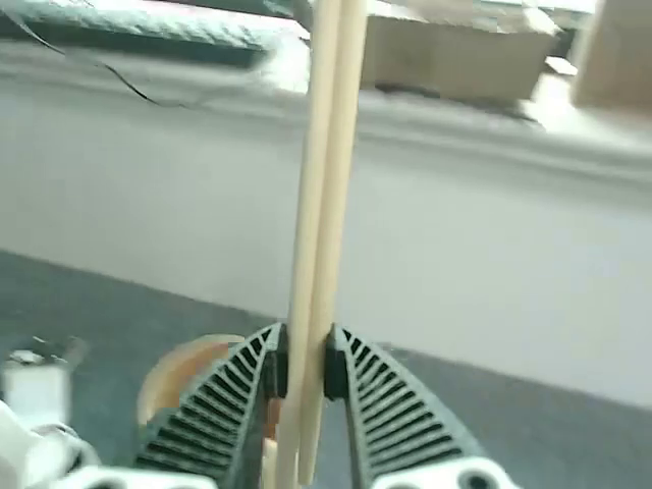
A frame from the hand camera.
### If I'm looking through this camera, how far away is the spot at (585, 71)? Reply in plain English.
The estimated depth of the spot at (585, 71) from the camera is 38.4 cm.

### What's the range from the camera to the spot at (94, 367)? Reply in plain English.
The distance between the lens and the spot at (94, 367) is 45.8 cm.

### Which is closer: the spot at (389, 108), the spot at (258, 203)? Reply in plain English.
Of the two, the spot at (389, 108) and the spot at (258, 203), the one nearest the camera is the spot at (389, 108).

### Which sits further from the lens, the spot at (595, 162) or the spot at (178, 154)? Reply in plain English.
As for the spot at (178, 154) and the spot at (595, 162), the farther away is the spot at (178, 154).

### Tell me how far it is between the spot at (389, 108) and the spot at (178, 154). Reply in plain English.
The estimated distance from the spot at (178, 154) to the spot at (389, 108) is 22.2 cm.

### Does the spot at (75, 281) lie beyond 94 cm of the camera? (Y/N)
N

